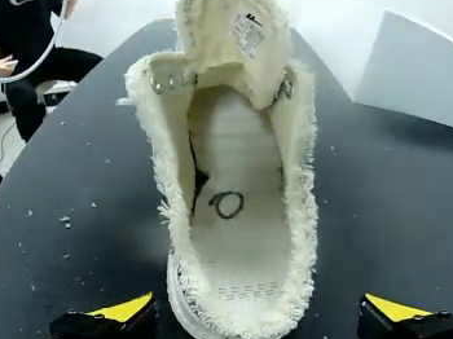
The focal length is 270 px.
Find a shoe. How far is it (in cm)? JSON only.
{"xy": [236, 272], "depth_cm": 14.9}
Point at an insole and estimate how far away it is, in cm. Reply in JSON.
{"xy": [238, 220], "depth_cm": 17.3}
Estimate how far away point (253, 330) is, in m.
0.10
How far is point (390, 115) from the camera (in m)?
0.34
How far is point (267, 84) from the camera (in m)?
0.16
